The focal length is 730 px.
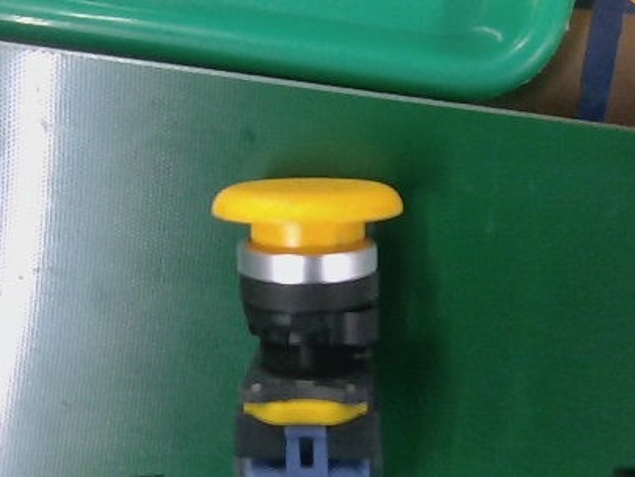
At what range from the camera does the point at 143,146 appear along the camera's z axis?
17.0 cm

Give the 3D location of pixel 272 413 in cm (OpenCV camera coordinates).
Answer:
(-0.9, 3.4, 14.4)

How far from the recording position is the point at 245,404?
0.148 meters

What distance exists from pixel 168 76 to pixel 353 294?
6.7 cm

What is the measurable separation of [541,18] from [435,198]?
75 mm

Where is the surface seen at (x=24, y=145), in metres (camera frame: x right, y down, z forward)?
(-0.068, -0.022, 0.171)

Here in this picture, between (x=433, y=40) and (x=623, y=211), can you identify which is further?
(x=433, y=40)

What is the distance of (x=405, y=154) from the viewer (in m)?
0.167

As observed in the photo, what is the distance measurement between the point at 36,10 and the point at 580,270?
16.5cm

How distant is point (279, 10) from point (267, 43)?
0.028 m

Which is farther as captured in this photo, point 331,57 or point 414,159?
point 331,57

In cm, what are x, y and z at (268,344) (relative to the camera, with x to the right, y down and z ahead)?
(-1.0, 2.2, 15.0)

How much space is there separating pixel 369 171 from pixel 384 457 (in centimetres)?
6.8

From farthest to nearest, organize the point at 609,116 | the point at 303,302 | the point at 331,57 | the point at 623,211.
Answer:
the point at 609,116 > the point at 331,57 > the point at 623,211 > the point at 303,302

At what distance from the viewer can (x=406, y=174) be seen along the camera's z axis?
0.549ft

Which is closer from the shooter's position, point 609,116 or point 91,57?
point 91,57

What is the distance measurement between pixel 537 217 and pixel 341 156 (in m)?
0.047

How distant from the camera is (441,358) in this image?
0.563 feet

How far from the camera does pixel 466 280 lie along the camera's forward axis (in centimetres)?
16.9

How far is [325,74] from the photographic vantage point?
211mm

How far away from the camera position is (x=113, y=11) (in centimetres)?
21.2

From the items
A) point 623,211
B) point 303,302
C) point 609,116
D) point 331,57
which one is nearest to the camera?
point 303,302

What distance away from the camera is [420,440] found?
174 millimetres
